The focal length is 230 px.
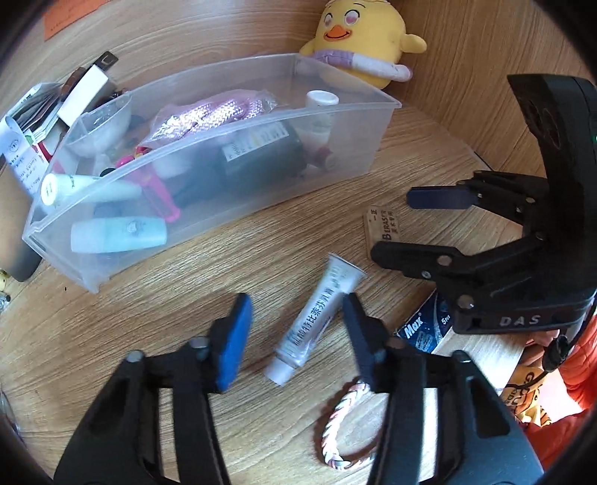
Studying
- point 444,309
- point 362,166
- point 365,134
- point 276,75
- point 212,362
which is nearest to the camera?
point 212,362

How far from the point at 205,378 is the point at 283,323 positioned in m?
0.066

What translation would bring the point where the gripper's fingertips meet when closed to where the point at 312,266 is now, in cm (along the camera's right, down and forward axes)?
(0.9, -1.9, 1.3)

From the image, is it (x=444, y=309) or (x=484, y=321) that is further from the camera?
(x=444, y=309)

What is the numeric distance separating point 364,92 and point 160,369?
0.217 m

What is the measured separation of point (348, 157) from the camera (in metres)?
0.162

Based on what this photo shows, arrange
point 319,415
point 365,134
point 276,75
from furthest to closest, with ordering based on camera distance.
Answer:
point 276,75
point 365,134
point 319,415

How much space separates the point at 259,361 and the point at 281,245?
0.074 meters

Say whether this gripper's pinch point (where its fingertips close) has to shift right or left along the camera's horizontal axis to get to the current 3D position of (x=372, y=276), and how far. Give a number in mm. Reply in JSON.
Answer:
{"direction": "right", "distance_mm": 48}

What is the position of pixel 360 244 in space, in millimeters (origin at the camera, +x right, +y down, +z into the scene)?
(42, 2, 154)

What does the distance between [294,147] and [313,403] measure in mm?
145

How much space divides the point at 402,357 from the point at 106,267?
0.175m

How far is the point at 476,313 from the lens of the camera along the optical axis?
0.069 m

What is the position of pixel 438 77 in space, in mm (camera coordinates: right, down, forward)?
(220, -255, 238)

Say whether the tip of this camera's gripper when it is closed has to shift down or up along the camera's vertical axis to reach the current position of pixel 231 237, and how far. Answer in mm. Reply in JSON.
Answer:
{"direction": "up", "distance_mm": 38}

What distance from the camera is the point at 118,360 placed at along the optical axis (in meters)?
0.096

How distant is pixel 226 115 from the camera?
11.7 cm

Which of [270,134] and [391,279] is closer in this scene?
[270,134]

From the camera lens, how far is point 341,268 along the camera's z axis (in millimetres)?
126

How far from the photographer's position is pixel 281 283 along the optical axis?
5.34 inches

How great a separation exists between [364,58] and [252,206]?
0.240 m

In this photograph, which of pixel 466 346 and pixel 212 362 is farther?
pixel 466 346

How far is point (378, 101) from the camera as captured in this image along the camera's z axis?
146 millimetres

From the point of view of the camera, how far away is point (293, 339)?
106 millimetres

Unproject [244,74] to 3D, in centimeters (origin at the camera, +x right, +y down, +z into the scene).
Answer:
(-5.8, -18.1, 19.6)

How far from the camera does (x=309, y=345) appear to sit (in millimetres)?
106

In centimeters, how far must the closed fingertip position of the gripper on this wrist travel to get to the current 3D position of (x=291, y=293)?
0.6
